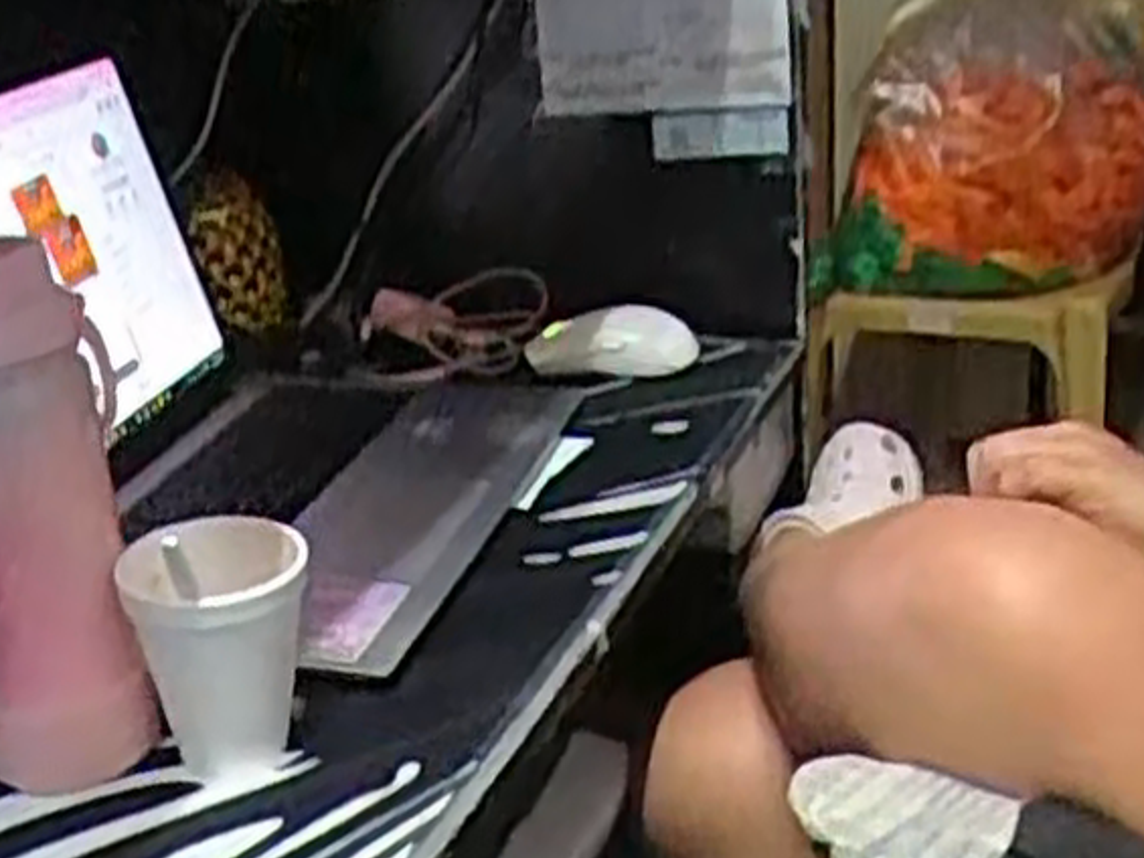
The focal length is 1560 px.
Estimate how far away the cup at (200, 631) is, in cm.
64.9
